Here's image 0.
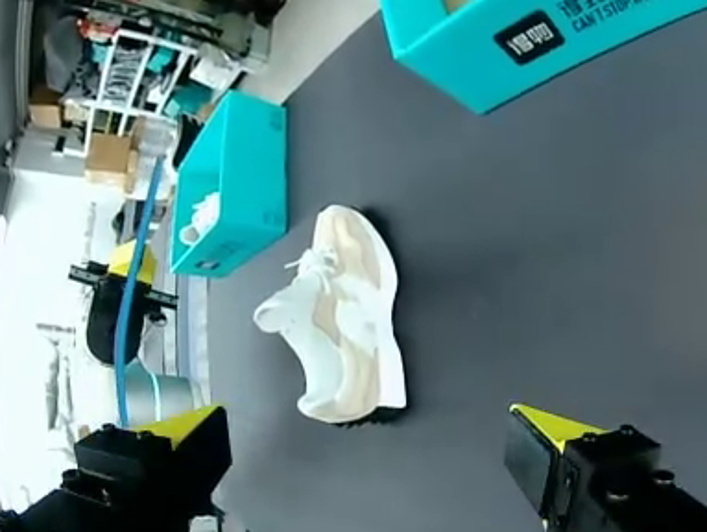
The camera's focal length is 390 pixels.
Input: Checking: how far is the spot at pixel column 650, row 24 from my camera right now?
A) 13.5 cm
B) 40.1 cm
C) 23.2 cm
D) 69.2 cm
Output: C) 23.2 cm
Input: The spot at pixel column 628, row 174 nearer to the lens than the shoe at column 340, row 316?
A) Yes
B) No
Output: A) Yes
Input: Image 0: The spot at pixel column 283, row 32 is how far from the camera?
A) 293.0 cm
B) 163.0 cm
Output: A) 293.0 cm
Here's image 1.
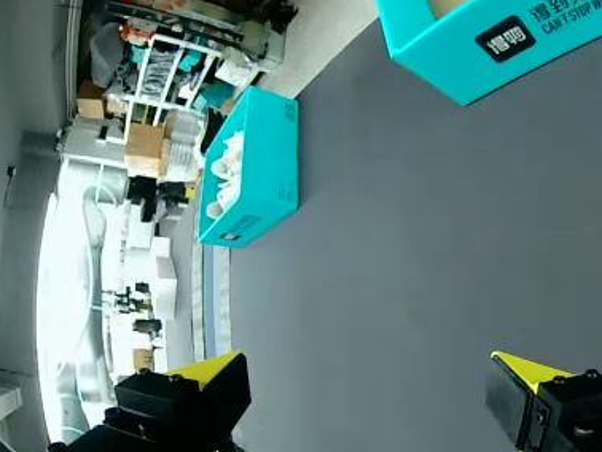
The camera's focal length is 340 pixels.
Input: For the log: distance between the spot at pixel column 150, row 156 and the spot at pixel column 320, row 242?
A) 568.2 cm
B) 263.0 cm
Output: B) 263.0 cm
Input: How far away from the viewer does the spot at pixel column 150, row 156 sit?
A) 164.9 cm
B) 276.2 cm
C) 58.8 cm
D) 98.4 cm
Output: B) 276.2 cm
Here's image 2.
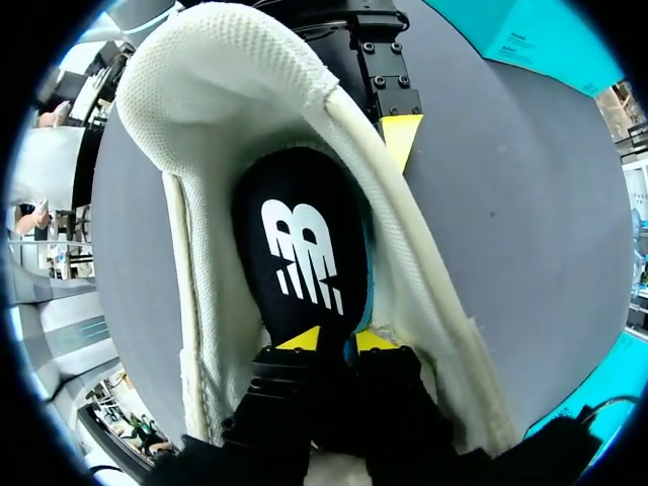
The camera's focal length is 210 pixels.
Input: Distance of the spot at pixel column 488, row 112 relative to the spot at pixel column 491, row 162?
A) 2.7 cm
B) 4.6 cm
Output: B) 4.6 cm
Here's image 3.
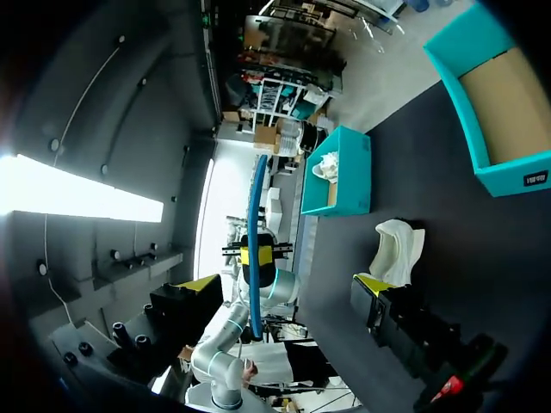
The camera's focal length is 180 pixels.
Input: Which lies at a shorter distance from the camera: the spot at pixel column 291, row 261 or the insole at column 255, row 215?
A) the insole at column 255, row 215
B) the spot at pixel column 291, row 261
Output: A) the insole at column 255, row 215
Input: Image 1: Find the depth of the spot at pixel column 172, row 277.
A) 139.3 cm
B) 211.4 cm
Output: B) 211.4 cm
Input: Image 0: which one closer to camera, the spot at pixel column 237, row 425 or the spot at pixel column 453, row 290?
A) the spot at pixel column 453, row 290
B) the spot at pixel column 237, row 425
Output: A) the spot at pixel column 453, row 290
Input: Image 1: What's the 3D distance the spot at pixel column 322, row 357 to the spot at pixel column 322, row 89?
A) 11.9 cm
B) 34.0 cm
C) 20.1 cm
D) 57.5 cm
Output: D) 57.5 cm
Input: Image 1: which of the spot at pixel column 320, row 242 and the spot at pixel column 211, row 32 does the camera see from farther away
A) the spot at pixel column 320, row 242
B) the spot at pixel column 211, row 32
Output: B) the spot at pixel column 211, row 32
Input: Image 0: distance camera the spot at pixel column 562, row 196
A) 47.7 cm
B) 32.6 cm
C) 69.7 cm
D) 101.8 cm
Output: B) 32.6 cm
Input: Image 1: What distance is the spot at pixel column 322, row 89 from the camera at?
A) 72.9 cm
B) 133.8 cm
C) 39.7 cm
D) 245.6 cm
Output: A) 72.9 cm
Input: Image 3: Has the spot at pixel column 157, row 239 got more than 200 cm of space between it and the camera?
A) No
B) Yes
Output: B) Yes
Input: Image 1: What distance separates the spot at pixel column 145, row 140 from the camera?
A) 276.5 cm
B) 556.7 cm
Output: A) 276.5 cm
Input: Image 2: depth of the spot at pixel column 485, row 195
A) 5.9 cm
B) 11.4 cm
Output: B) 11.4 cm
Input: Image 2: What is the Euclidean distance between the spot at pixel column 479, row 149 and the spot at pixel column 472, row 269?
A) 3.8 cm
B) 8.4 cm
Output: B) 8.4 cm
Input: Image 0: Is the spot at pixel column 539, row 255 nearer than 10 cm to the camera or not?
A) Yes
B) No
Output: B) No
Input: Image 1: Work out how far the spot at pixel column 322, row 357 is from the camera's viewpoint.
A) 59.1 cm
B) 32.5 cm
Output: A) 59.1 cm
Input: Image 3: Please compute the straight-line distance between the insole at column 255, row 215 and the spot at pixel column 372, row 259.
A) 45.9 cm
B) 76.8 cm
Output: A) 45.9 cm
